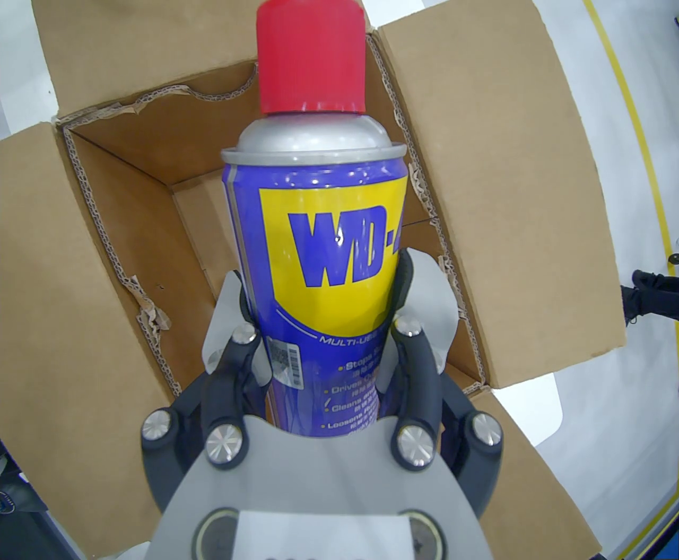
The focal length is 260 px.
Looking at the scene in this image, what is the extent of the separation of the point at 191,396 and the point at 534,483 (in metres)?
0.20

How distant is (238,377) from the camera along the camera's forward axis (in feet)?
0.26

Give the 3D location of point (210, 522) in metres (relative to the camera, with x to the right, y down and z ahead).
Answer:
(-0.024, 0.050, 0.045)

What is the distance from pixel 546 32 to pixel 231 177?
0.885 ft

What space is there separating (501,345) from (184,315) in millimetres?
279

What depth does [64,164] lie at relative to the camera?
0.15 meters

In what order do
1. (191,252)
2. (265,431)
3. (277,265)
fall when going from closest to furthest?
(265,431), (277,265), (191,252)

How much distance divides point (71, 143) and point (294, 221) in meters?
0.20

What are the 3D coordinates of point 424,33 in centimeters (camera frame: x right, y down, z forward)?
(6.9, -17.7, 17.9)

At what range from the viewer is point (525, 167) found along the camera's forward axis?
0.19 meters

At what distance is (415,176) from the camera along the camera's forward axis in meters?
0.20

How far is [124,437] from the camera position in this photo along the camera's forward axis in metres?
0.17

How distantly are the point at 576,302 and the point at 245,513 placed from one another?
26.6cm

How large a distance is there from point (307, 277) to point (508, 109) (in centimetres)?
21.3

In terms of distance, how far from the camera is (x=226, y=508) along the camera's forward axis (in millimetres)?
47

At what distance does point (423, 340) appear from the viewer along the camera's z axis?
8.1cm

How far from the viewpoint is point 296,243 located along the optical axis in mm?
77

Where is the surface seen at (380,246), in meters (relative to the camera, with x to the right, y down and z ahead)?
(0.016, -0.007, 0.086)

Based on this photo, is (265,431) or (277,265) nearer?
(265,431)

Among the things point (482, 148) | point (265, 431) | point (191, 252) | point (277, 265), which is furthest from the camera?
point (191, 252)

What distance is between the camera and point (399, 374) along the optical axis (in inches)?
3.11

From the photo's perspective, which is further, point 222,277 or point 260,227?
point 222,277

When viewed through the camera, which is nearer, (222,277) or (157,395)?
(157,395)
